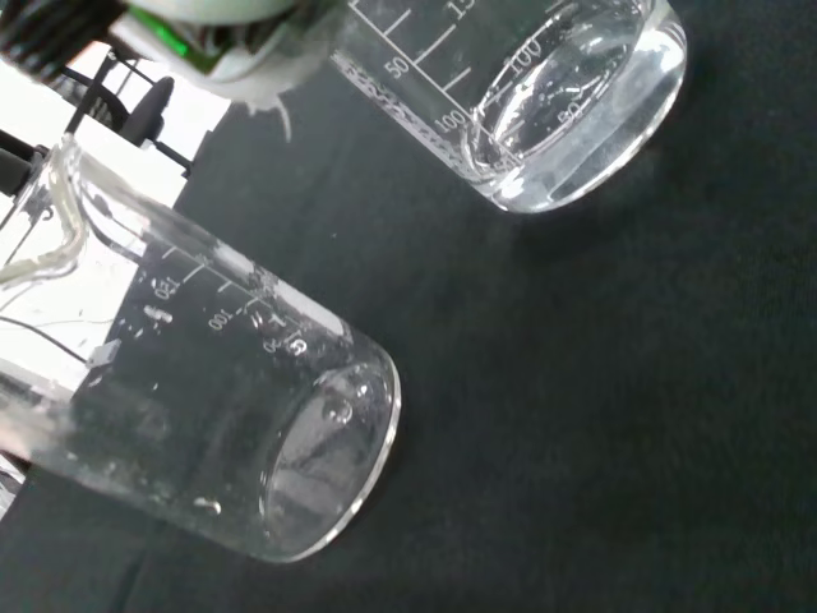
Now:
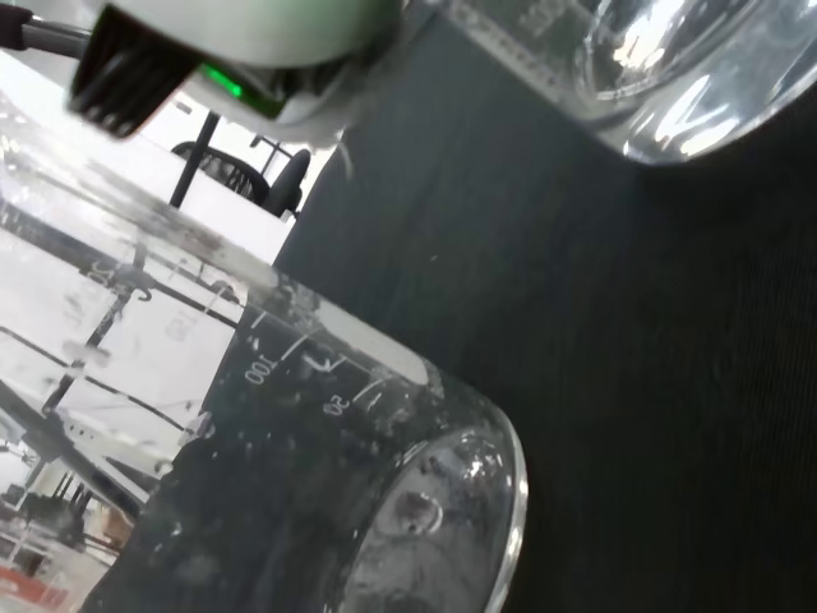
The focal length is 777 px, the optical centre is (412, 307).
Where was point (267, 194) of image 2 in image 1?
[125, 121]
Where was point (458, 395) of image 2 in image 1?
[361, 341]
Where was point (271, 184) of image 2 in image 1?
[130, 111]
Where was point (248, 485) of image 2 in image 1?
[228, 394]
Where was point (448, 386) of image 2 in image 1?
[355, 335]
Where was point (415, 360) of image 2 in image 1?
[334, 319]
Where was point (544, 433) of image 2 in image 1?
[412, 367]
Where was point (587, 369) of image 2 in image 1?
[442, 326]
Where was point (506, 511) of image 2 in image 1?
[386, 414]
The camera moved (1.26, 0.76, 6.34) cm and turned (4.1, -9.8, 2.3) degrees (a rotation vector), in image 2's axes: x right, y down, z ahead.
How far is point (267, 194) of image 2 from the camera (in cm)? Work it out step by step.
In image 1: (125, 121)
Lens distortion: small
Corrected for the turn = (125, 121) rotated by (-4.1, 9.8, -2.3) degrees = (266, 195)
Disparity in x = 266 - 267 = -1 px, too small to triangulate
Depth ~ 339.7 cm
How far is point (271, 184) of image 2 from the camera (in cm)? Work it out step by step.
In image 1: (130, 111)
Lens distortion: small
Corrected for the turn = (130, 111) rotated by (-4.1, 9.8, -2.3) degrees = (270, 185)
Disparity in x = 270 - 271 = -1 px, too small to triangulate
Depth ~ 344.4 cm
